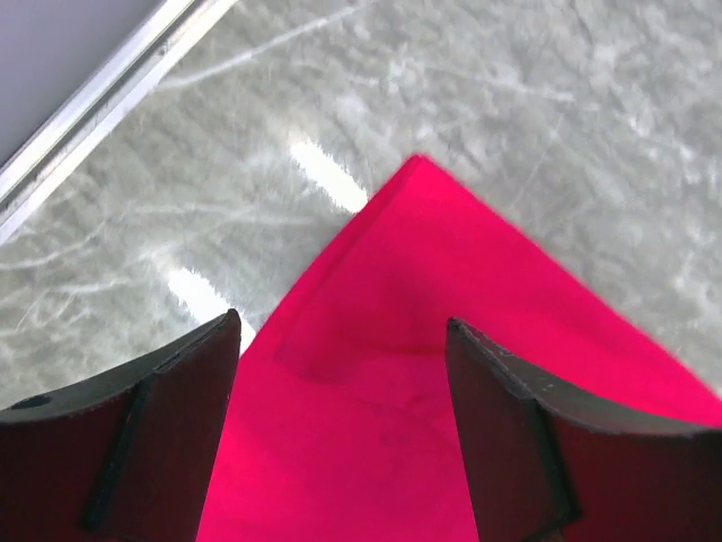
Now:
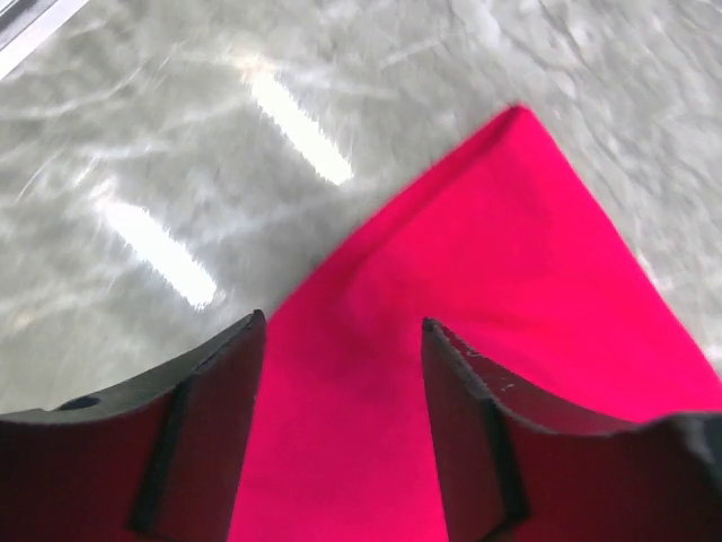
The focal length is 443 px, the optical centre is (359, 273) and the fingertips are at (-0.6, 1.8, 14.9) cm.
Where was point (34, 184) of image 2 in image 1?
[28, 317]
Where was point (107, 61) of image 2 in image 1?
[80, 219]
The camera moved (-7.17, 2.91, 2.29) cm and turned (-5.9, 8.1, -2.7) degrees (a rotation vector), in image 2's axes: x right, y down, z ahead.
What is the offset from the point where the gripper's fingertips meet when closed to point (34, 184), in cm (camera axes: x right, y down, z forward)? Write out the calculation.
In image 1: (28, 317)
Lens distortion: small
Corrected for the turn = (28, 317) rotated by (5.9, -8.1, 2.7) degrees = (-81, 255)
Parallax in x = -81 - 34 = -115 px
Pixels from centre = -81 - 359 = -440 px
Depth = (focal length · move right - pixels from centre · move ahead) / parallax = (443 · (-7.17) - (-440) · 2.29) / (-115) = (-3176.31 - (-1007.6)) / (-115) = -2168.71 / (-115) = 18.9 cm
Right of the camera ≈ -14.1 cm
Down from the camera ≈ -3.9 cm
From the fingertips = (right, down, depth) - fingertips = (-14.1, -3.9, 18.9) - (-0.6, 1.8, 14.9) = (-13.5, -5.7, 4.0) cm
Between the fingers? no
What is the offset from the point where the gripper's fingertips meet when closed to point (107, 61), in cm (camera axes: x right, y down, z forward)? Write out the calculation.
In image 1: (80, 219)
Lens distortion: small
Corrected for the turn = (80, 219) rotated by (5.9, -8.1, 2.7) degrees = (-20, 147)
Parallax in x = -20 - 107 = -127 px
Pixels from centre = -20 - 359 = -379 px
Depth = (focal length · move right - pixels from centre · move ahead) / parallax = (443 · (-7.17) - (-379) · 2.29) / (-127) = (-3176.31 - (-867.91)) / (-127) = -2308.4 / (-127) = 18.2 cm
Right of the camera ≈ -10.5 cm
Down from the camera ≈ -8.8 cm
From the fingertips = (right, down, depth) - fingertips = (-10.5, -8.8, 18.2) - (-0.6, 1.8, 14.9) = (-9.9, -10.6, 3.3) cm
Between the fingers? no
